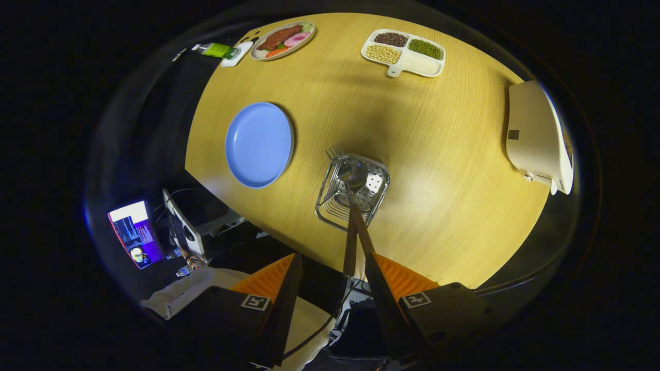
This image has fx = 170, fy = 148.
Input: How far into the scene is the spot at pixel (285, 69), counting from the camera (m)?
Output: 0.277 m
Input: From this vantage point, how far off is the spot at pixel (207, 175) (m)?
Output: 0.449 m
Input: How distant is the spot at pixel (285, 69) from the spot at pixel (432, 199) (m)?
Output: 0.449 m
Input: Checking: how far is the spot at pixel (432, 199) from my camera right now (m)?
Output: 0.265 m
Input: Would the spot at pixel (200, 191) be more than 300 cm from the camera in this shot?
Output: no
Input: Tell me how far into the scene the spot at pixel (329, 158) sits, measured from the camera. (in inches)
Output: 11.8 in
